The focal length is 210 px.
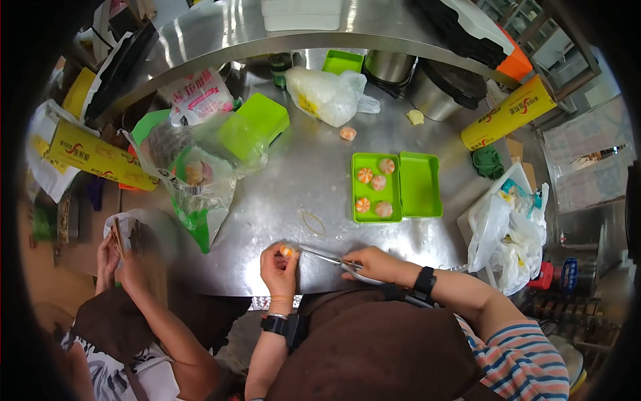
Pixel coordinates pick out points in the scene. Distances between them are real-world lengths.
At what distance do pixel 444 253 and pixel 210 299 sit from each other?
67.1 cm

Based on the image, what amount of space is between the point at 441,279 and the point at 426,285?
0.031 meters

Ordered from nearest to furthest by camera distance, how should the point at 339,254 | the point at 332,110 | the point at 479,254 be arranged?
the point at 479,254
the point at 332,110
the point at 339,254

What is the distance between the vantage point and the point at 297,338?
0.332 meters

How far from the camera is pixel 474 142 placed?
1.641 feet

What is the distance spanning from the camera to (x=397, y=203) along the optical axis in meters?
0.485

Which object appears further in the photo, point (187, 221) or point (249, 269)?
point (249, 269)

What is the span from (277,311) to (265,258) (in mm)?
116

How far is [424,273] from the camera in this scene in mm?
338

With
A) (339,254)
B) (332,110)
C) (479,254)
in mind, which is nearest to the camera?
(479,254)

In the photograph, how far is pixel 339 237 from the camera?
484mm

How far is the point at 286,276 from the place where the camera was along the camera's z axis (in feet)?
1.357

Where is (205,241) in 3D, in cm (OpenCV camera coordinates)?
(-30.0, 7.0, 42.8)

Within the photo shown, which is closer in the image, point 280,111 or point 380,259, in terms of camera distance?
point 380,259

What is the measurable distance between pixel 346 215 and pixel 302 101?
30.7cm

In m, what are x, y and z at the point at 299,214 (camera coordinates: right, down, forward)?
(-0.073, 0.007, 0.486)

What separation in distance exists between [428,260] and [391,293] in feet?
0.808

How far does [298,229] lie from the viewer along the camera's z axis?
481mm

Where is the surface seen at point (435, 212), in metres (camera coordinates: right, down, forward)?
(0.285, 0.002, 0.504)

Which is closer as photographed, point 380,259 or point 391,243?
point 380,259

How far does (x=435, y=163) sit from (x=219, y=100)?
0.615 m

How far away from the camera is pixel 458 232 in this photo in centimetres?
51.0

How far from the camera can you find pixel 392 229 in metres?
0.496
